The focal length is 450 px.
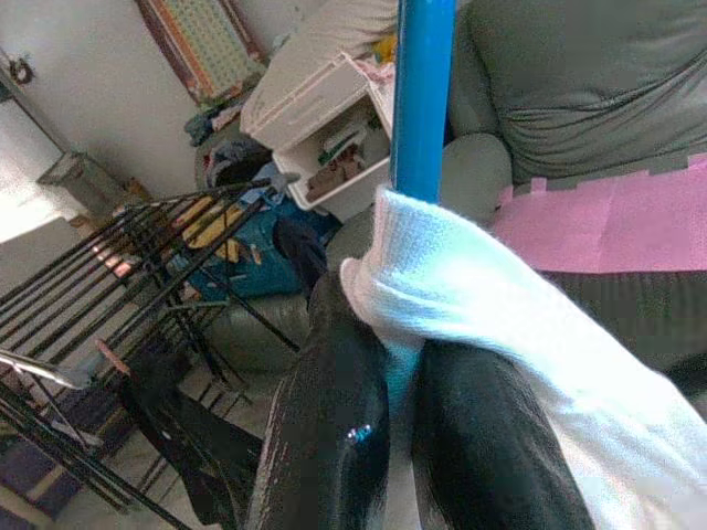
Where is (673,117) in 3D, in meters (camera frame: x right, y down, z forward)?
(0.731, -0.338, 1.012)

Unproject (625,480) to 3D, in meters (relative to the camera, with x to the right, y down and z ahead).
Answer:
(0.061, 0.049, 0.100)

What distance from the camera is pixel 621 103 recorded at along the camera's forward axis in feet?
3.47

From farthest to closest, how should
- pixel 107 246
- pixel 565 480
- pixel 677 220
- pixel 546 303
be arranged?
pixel 107 246
pixel 677 220
pixel 546 303
pixel 565 480

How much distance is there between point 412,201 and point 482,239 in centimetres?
1.4

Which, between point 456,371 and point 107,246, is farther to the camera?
point 107,246

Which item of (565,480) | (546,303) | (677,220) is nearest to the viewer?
(565,480)

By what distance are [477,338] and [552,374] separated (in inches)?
0.84

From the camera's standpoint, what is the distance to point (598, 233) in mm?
874

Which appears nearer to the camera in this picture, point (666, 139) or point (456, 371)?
point (456, 371)

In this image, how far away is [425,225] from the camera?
0.07 metres

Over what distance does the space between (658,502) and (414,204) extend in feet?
0.32

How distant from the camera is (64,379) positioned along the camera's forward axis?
1.938ft

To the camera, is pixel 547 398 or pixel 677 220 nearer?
pixel 547 398

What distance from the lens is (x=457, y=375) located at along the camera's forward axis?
6.1cm

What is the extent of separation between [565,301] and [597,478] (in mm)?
45

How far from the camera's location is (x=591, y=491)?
0.319 feet

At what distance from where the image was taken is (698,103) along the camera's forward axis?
97.8cm

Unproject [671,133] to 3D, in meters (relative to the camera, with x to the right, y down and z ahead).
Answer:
(0.737, -0.307, 1.027)

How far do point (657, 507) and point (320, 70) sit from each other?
1.11m

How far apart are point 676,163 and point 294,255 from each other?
0.87 meters

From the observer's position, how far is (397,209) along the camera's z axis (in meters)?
0.07

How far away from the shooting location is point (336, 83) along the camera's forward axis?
3.565 feet
